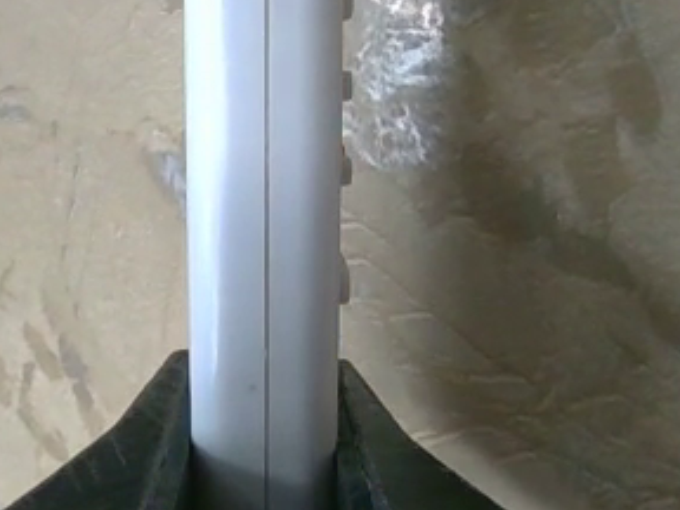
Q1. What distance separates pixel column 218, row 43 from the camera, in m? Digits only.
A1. 0.09

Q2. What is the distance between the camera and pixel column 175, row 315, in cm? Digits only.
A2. 21

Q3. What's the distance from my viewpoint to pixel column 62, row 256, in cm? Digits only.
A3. 23

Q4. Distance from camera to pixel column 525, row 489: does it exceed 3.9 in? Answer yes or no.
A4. yes

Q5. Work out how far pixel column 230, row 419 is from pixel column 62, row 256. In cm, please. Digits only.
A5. 15

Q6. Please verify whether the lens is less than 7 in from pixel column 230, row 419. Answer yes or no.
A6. yes

